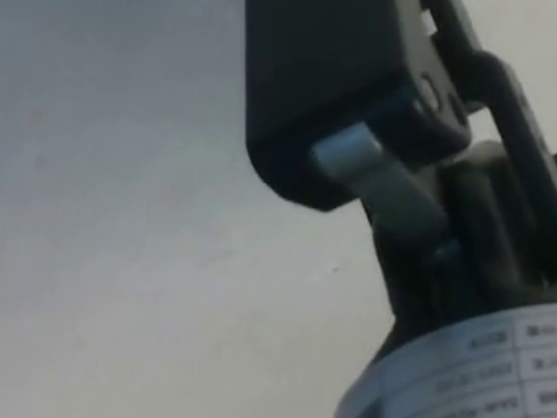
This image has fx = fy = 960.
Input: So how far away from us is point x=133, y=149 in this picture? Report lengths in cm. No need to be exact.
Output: 31 cm
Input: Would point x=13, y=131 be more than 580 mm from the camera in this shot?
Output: no
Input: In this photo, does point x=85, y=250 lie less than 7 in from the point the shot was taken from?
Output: no
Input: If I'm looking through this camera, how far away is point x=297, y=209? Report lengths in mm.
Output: 345 mm
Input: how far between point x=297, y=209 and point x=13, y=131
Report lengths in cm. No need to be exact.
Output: 10 cm
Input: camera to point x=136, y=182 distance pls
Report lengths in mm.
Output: 321 mm
